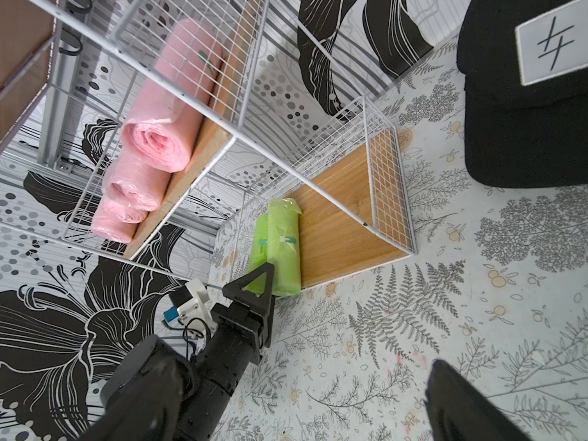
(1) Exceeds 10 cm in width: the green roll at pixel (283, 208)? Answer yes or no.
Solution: No.
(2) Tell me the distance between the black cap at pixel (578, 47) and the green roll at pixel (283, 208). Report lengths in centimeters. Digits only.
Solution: 38.6
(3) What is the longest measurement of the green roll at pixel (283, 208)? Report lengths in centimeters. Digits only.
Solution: 15.9
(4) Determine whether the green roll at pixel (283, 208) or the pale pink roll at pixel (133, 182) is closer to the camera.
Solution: pale pink roll
